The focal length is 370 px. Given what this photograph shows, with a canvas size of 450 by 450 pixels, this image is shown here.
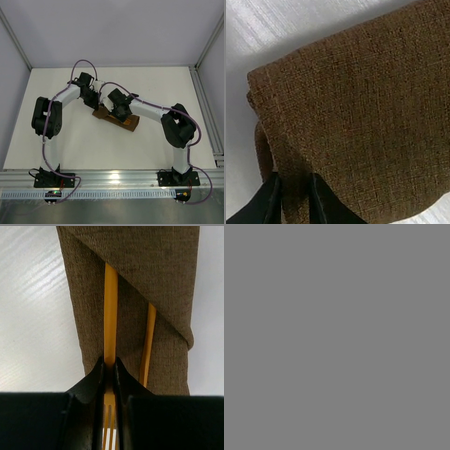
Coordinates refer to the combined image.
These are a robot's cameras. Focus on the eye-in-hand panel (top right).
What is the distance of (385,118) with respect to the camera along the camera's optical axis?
0.501ft

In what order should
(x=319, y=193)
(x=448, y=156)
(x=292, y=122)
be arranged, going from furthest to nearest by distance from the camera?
1. (x=448, y=156)
2. (x=292, y=122)
3. (x=319, y=193)

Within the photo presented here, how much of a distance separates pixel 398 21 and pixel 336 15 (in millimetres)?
25

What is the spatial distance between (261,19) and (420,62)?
65mm

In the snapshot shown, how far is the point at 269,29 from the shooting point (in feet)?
0.484

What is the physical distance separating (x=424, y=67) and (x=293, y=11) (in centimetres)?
5.6

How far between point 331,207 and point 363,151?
5.1cm

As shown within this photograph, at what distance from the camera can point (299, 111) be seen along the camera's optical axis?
0.139 meters

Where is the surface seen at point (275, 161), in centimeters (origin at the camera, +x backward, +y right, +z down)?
(-14.0, -2.4, 1.9)

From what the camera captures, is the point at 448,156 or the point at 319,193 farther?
the point at 448,156

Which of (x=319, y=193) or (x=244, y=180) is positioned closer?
(x=319, y=193)

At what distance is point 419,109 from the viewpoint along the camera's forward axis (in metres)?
0.155

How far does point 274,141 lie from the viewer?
13.7 centimetres

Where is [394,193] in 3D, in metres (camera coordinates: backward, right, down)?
(-0.161, 0.024, 0.035)

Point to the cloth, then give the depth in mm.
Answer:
(424,98), 154 mm

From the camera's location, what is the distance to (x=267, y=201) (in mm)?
109

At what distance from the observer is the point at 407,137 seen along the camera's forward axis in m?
0.156

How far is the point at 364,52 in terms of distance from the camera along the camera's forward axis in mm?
147
